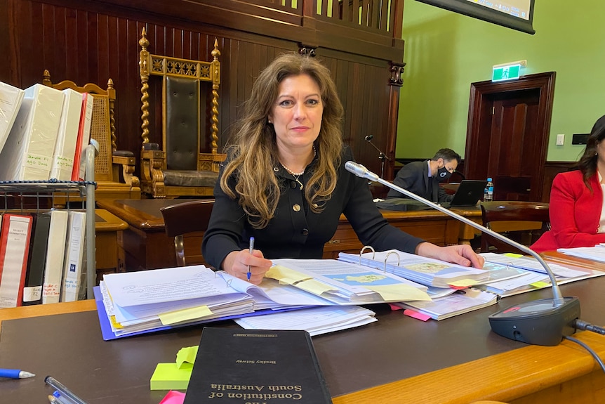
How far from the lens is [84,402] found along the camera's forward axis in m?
0.44

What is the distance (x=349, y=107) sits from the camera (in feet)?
18.0

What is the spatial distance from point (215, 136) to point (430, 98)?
3626 millimetres

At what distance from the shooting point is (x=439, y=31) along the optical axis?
6.39 metres

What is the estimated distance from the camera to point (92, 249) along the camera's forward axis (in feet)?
3.97

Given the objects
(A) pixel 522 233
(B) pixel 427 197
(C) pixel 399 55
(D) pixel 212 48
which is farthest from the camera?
(C) pixel 399 55

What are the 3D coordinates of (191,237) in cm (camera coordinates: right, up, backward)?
(-48, -15, -184)

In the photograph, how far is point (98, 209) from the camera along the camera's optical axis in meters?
2.37

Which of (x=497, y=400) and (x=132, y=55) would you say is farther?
(x=132, y=55)

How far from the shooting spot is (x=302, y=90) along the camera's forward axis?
1.28 meters

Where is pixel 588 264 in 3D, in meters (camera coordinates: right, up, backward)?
(0.84, -0.18, -1.26)

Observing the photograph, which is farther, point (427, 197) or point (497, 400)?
point (427, 197)

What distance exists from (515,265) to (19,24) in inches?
168

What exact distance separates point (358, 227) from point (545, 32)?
494cm

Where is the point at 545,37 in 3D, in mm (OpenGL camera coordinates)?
(2853, 1927, -5039)

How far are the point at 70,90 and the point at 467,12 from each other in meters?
3.27

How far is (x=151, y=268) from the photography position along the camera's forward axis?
1.68m

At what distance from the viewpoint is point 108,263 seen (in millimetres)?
2012

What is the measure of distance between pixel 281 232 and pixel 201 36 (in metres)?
3.84

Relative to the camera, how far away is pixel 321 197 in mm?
1316

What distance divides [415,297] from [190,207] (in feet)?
2.64

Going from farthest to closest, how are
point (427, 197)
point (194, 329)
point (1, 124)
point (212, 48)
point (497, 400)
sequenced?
point (212, 48) > point (427, 197) > point (1, 124) > point (194, 329) > point (497, 400)

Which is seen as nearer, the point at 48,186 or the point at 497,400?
the point at 497,400
